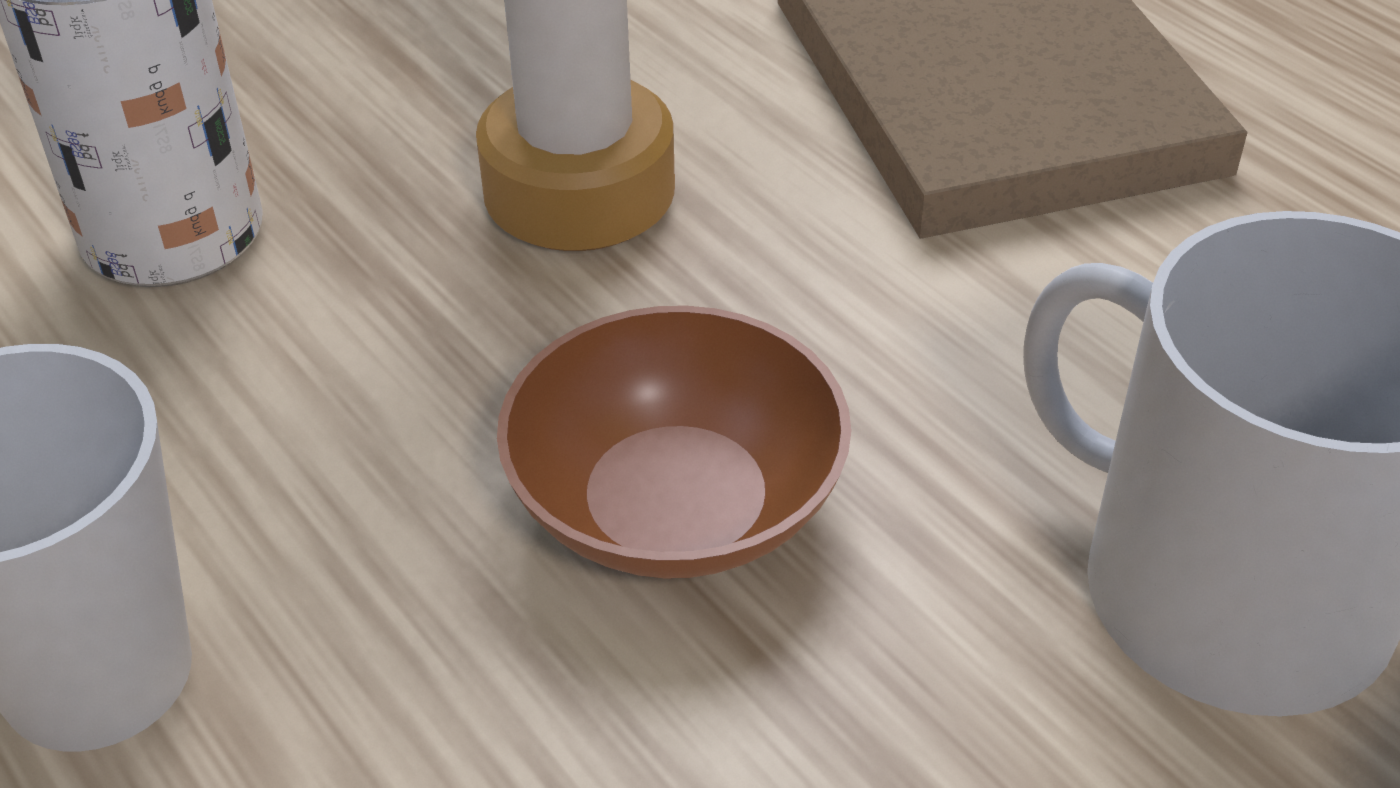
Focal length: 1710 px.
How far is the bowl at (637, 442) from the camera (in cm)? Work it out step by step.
Physical size ≈ 10.3 cm
Edge pixels: (497, 442), (849, 442)
Size in pixels = 849 − 497 = 352 px
Distance = focal length × physical size / size in pixels = 1710 × 10.3 / 352 = 50.0 cm
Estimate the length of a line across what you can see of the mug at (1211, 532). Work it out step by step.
Physical size ≈ 13.2 cm
Edge pixels: (1211, 225), (1211, 705)
Size in pixels = 705 − 225 = 480 px
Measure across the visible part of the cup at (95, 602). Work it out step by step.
Physical size ≈ 10.9 cm
Edge pixels: (95, 748), (96, 352)
Size in pixels = √((96 − 95)² + (748 − 352)²) = 396 px
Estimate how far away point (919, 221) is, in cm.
61.5
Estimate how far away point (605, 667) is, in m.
0.486
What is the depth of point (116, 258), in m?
0.592
